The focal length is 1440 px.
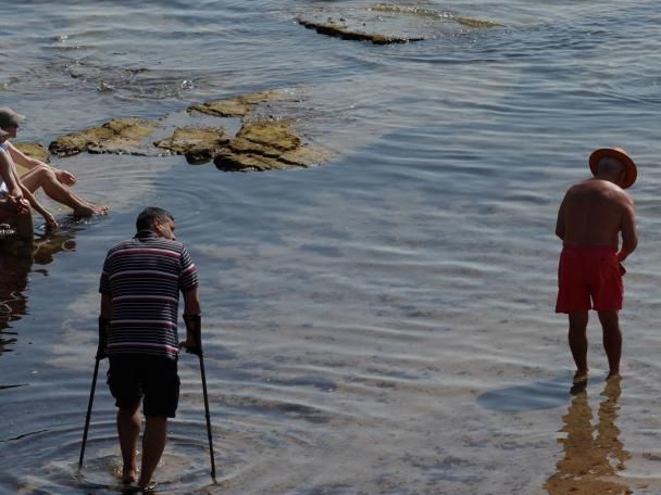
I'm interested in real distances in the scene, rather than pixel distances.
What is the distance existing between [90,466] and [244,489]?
2.98 feet

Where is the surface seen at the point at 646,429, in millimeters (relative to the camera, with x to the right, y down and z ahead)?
(1885, 1086, 8611)

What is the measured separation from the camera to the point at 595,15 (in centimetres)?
2083

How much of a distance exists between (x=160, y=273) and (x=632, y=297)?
4.38 meters

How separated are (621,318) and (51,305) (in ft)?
13.7

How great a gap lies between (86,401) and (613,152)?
3.66m

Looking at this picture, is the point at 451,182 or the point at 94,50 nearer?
the point at 451,182

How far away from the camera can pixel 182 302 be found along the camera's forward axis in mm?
10693

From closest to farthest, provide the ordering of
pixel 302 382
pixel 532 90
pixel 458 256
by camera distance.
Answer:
pixel 302 382
pixel 458 256
pixel 532 90

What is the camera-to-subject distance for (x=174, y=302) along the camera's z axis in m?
7.73

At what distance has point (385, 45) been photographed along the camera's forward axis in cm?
1929

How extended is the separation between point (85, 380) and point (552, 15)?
1331 cm

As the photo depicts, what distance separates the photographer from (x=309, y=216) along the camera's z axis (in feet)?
41.6

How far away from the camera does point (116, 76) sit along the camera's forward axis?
1766 centimetres

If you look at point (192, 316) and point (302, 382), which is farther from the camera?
point (302, 382)

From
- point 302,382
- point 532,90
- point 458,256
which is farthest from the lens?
point 532,90

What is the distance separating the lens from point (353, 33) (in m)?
19.8

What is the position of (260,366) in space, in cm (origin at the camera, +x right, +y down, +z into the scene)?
(-46, 79, 956)

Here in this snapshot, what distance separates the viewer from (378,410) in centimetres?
890

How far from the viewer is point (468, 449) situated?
8.39 m

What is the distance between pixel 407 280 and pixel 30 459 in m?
3.89

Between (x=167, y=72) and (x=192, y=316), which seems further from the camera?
(x=167, y=72)

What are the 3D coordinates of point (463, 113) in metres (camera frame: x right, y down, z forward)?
(1.49, -1.50, 16.08)
